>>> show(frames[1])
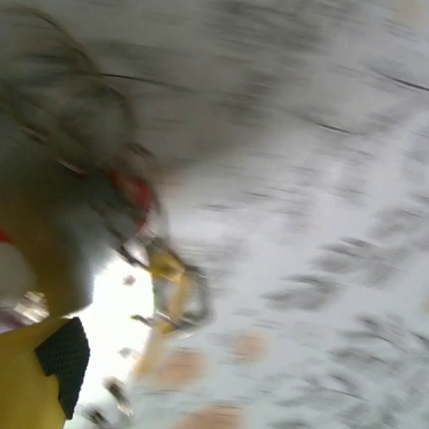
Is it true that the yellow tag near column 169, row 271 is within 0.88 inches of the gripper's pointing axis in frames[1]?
no
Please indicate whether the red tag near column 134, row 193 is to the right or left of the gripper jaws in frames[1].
left
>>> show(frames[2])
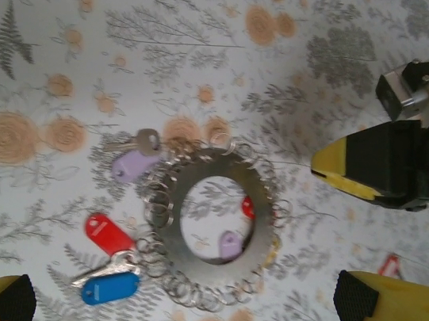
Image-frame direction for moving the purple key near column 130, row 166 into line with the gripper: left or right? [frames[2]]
right
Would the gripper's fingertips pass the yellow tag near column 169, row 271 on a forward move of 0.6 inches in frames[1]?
no
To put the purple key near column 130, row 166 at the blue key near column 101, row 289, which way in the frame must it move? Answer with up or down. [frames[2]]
down
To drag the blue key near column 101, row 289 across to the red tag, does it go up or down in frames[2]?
up
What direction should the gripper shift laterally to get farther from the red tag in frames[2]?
right
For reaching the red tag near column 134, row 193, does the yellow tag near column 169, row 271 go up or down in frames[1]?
up
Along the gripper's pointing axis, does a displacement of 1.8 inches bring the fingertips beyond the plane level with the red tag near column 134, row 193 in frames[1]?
yes
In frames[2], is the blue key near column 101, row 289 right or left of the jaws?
left
